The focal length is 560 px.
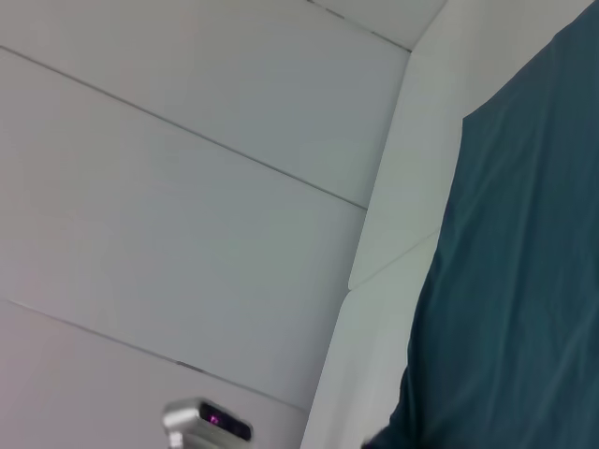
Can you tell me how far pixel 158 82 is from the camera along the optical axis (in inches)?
43.09

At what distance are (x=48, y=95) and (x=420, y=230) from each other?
71.7 centimetres

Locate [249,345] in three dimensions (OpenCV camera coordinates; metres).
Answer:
(-0.097, 0.208, 0.992)

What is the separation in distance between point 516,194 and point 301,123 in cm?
65.1

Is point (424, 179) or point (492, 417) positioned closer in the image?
point (492, 417)

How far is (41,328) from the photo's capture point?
924 millimetres

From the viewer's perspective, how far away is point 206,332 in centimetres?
98.1

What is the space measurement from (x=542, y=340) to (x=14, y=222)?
85.7 cm

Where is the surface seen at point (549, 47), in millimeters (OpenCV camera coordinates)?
(265, -195, 620)

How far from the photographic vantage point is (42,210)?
3.205 feet

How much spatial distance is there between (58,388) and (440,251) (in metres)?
0.640

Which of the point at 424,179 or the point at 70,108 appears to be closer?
the point at 424,179

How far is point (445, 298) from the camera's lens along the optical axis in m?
0.603

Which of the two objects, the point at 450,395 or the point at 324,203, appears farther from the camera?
the point at 324,203

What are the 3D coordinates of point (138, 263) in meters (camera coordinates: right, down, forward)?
(-0.288, 0.064, 0.988)

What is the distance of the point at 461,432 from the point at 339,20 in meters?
0.988

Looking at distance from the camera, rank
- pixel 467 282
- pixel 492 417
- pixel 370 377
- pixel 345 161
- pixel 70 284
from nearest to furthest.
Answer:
pixel 492 417, pixel 467 282, pixel 370 377, pixel 70 284, pixel 345 161

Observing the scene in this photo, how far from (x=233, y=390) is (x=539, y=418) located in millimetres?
650

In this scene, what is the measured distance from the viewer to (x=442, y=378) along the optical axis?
0.546 meters

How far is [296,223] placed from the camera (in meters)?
1.078

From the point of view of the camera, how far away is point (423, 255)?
28.68 inches

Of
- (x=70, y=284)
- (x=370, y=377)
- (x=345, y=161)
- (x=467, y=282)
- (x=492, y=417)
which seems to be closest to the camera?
(x=492, y=417)

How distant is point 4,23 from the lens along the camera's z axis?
1052 mm
